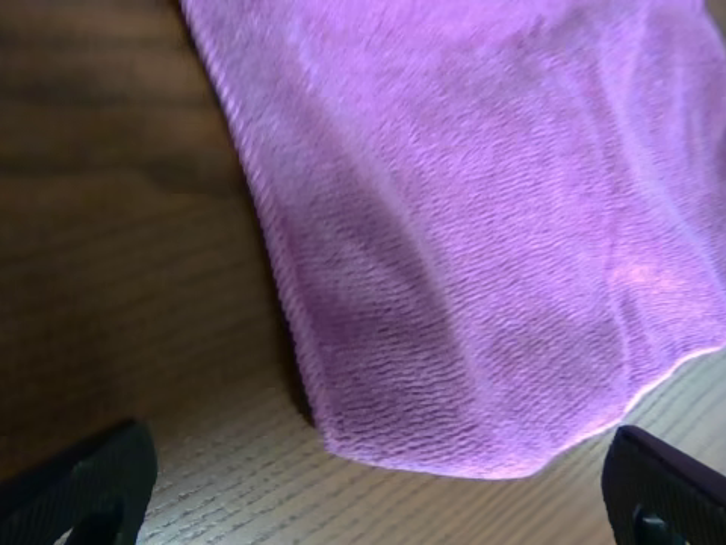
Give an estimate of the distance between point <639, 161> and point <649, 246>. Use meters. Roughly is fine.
0.04 meters

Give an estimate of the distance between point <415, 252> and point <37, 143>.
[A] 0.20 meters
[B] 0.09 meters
[B] 0.09 meters

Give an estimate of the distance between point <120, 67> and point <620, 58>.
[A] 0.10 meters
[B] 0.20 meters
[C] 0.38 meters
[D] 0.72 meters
[B] 0.20 meters

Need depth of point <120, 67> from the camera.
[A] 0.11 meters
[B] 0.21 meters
[A] 0.11 meters

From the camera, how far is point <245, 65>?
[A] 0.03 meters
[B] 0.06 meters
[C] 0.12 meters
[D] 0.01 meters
[C] 0.12 meters

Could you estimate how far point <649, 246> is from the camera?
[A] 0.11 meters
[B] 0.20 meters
[B] 0.20 meters

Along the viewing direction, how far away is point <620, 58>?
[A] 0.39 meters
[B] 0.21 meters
[B] 0.21 meters

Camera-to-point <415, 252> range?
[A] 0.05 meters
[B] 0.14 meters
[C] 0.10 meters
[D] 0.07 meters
[B] 0.14 meters

